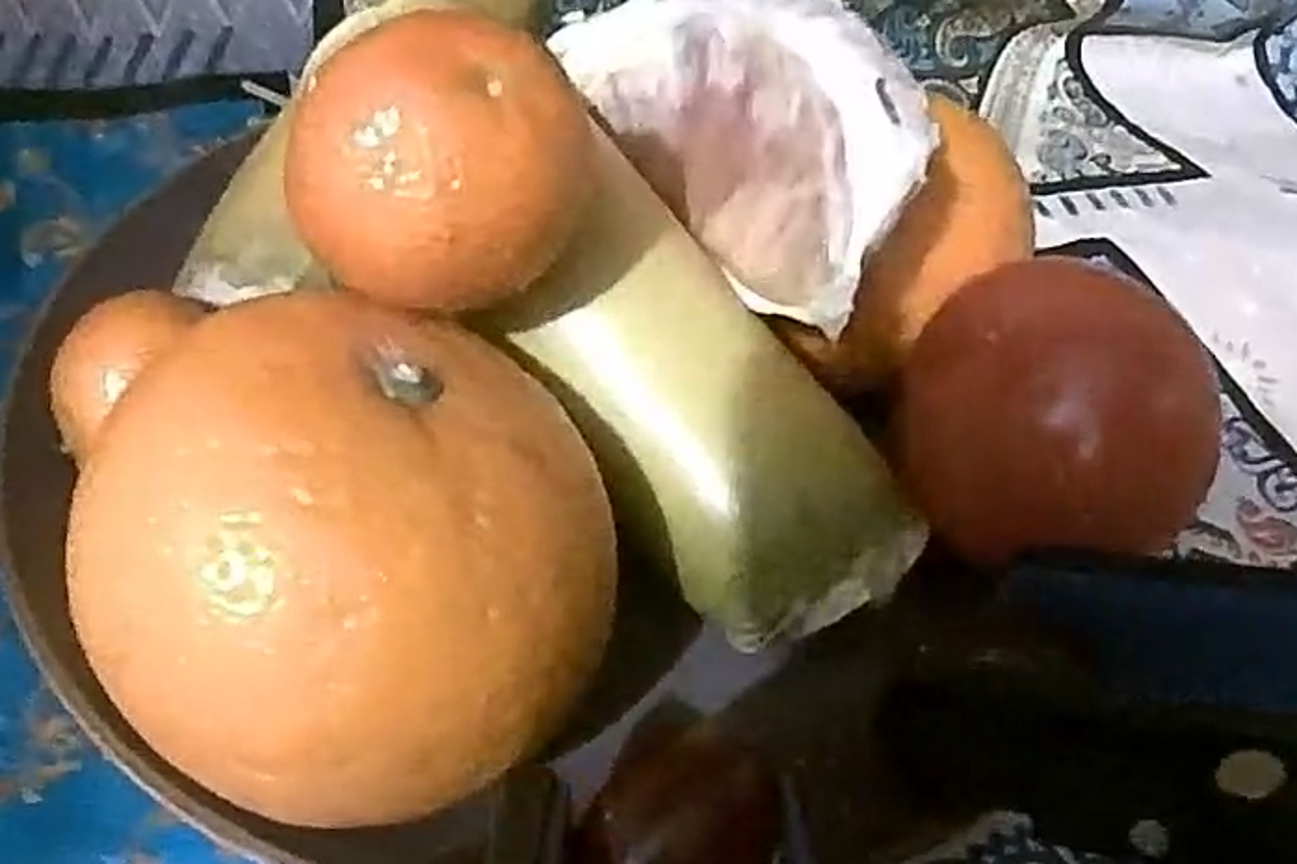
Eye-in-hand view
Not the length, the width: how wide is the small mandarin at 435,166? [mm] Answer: 35 millimeters
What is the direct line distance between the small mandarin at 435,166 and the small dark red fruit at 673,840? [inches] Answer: 3.0 inches
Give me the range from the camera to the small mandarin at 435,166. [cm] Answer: 11.8 centimeters
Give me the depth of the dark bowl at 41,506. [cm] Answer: 15.3 centimeters
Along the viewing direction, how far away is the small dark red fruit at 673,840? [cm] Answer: 11.3 centimeters
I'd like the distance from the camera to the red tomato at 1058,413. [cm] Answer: 14.5 centimeters
